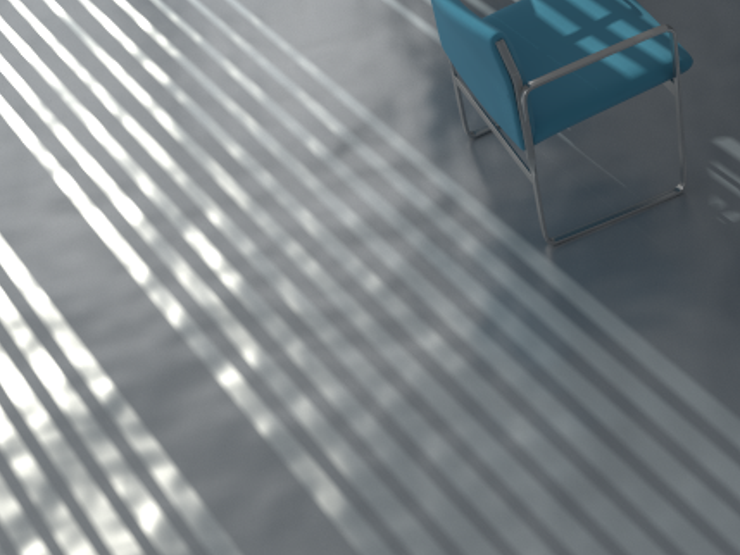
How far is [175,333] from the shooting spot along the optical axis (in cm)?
398

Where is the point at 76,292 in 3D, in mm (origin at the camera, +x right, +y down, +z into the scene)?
(-800, 40, 4158)

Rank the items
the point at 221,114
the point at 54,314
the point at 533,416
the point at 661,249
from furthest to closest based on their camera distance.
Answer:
the point at 221,114, the point at 54,314, the point at 661,249, the point at 533,416

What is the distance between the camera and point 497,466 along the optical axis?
11.4ft

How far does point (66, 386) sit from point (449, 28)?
4.38 feet

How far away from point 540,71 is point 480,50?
310mm

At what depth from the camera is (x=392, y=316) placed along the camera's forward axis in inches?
152

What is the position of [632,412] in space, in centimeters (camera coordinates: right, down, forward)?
(60, 31, 352)

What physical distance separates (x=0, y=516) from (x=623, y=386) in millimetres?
1517

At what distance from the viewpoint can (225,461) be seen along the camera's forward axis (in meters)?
3.65

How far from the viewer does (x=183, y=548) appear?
350 centimetres

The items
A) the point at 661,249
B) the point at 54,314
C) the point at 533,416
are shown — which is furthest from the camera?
the point at 54,314

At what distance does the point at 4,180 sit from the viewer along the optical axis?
4552 millimetres

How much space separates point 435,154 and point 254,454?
42.3 inches

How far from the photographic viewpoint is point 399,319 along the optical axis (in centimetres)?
385

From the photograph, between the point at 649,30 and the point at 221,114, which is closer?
the point at 649,30

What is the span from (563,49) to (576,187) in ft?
1.34

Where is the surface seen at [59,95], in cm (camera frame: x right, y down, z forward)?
(-98, -57, 479)

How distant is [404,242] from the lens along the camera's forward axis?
159 inches

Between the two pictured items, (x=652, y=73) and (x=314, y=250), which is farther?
(x=314, y=250)

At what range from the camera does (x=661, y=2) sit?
4508 millimetres

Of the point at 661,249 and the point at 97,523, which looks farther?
the point at 661,249

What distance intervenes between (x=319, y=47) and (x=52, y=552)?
6.06ft
